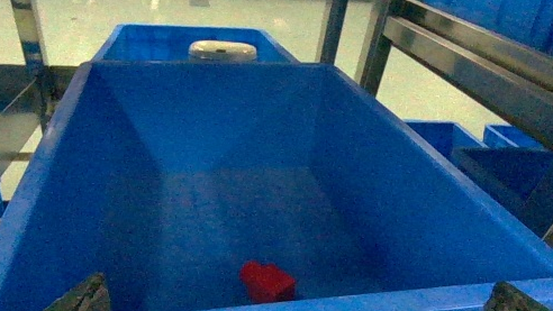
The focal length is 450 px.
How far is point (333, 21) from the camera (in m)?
1.014
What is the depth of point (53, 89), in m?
1.009
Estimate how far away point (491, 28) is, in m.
0.860
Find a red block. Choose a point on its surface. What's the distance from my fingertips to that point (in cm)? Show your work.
Where the fingertips would meet: at (296, 289), depth ≈ 10.1 cm
Red block: at (266, 281), depth ≈ 46.4 cm
Forward = object depth − fingertip depth = 46.4 − 10.1 = 36.3 cm
Right of the fingertips ≈ 0.2 cm
Down from the fingertips ≈ 7.4 cm
Distance = √(forward² + right² + down²) = √(36.3² + 0.2² + 7.4²) = 37.0 cm
